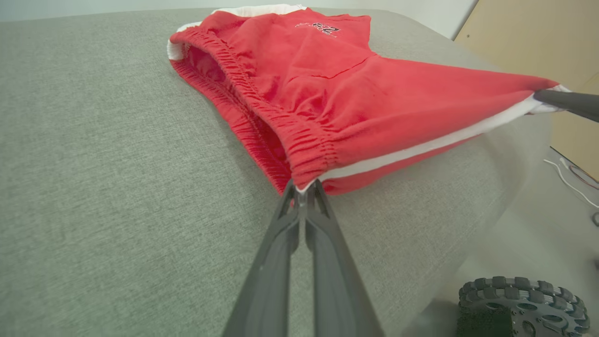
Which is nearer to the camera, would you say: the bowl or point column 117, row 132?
I'd need a view that shows the bowl, and this one doesn't.
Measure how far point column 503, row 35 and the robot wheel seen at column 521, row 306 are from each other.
About 1237 mm
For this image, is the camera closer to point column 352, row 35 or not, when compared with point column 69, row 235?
No
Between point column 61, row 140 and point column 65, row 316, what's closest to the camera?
Point column 65, row 316
